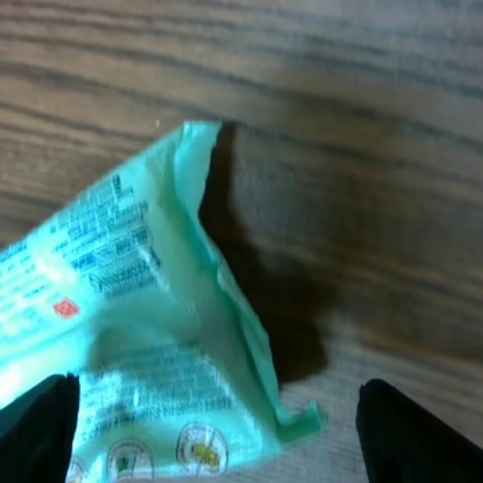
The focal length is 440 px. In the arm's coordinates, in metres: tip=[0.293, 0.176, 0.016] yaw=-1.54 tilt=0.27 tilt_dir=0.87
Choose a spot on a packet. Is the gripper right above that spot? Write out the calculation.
Packet: pixel (106, 301)
Where the gripper would land: (224, 385)
Offset right in the picture ≈ -0.028 m
Offset up in the picture ≈ 0.018 m
Picture right, in the arm's axes = (cos(yaw), sin(yaw)) = (cos(-1.54), sin(-1.54)) = (0.031, -1.000)
Picture up, in the arm's axes = (-sin(yaw), cos(yaw)) = (1.000, 0.031)
Move = offset right × picture right + offset up × picture up = -0.028 × (0.031, -1.000) + 0.018 × (1.000, 0.031) = (0.017, 0.029) m
New position = tip + move = (0.293, 0.176) + (0.017, 0.029) = (0.310, 0.205) m
Length of the move = √(0.017² + 0.029²) = 0.034 m
Lined up (within 0.02 m)? 0.034 ≥ 0.02, so no
